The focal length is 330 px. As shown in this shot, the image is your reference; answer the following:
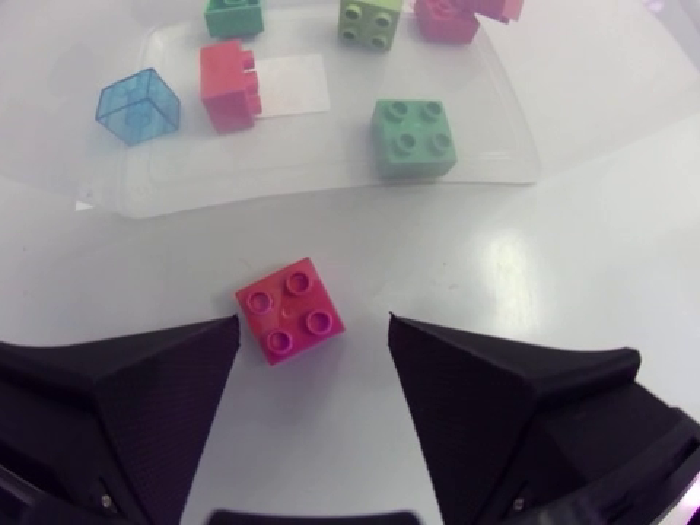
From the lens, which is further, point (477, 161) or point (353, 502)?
point (477, 161)

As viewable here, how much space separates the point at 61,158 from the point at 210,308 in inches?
5.30

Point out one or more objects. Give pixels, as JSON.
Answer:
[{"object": "clear container", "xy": [314, 168]}]

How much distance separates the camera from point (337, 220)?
0.144m

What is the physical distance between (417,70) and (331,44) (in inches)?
2.01

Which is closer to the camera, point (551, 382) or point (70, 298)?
point (551, 382)

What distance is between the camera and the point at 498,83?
0.166 meters

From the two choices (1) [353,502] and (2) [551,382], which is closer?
(2) [551,382]

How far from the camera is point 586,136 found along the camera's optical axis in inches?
6.71

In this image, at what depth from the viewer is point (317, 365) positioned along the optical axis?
0.135 metres

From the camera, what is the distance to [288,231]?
0.463ft

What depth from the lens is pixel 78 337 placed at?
122mm

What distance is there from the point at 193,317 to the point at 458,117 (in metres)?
0.165

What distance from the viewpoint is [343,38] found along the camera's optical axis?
0.157 meters

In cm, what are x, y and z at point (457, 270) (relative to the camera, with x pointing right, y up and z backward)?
(5.0, -0.4, -14.7)

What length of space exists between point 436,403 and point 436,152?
0.346 feet

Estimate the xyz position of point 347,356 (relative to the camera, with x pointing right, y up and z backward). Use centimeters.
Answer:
(0.0, -4.0, -13.7)

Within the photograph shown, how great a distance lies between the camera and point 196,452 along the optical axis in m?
0.071
